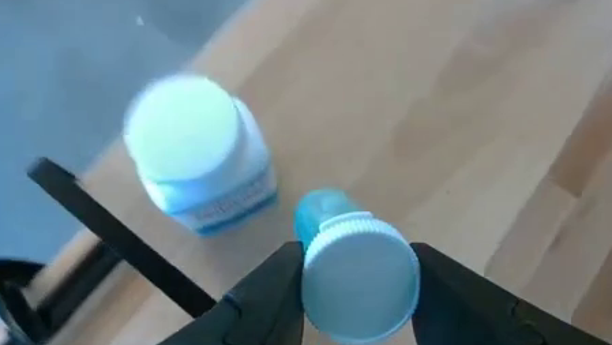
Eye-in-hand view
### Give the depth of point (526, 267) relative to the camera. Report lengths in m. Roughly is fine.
0.36 m

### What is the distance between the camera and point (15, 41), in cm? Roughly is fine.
141 cm

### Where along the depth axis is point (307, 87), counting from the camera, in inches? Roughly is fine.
10 in

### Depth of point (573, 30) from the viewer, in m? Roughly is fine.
0.26 m

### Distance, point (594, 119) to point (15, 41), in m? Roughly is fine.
1.58 m

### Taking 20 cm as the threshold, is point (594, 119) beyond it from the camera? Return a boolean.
True

